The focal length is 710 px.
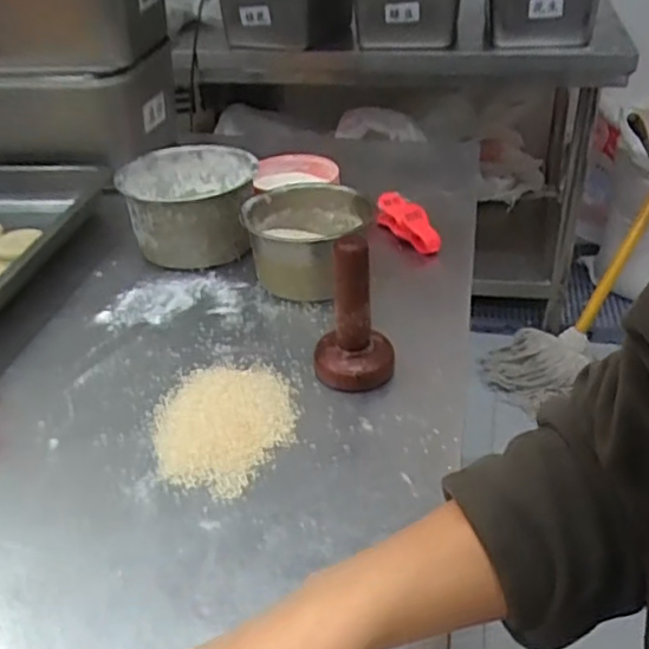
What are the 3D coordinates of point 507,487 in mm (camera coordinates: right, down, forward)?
(91, 81, 350)

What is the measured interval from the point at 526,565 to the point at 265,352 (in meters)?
0.349

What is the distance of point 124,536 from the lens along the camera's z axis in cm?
47.6

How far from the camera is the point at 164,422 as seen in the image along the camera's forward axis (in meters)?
0.562

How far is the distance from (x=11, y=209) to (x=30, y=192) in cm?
4.9

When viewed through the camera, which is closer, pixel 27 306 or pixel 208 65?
pixel 27 306

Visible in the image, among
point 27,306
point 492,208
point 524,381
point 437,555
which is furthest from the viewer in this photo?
point 492,208

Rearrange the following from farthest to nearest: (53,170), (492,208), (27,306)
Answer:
(492,208) > (53,170) > (27,306)

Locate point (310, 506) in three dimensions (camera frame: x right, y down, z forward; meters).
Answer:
(-0.010, 0.127, 0.491)

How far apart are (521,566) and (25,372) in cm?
46.5

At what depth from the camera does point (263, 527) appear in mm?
474

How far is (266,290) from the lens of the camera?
723 millimetres

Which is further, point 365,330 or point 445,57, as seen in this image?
point 445,57

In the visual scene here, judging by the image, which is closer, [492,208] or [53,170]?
[53,170]

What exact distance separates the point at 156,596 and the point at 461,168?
77.3 cm

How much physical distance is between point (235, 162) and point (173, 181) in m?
0.079

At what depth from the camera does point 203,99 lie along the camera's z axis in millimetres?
2006

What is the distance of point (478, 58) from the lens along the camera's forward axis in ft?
5.229

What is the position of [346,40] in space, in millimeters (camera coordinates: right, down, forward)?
(65, -824, 2056)

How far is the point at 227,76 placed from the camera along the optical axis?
1647 mm

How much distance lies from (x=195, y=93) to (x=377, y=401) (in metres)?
1.541

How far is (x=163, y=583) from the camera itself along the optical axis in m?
0.446

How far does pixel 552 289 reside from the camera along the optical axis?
1860 mm
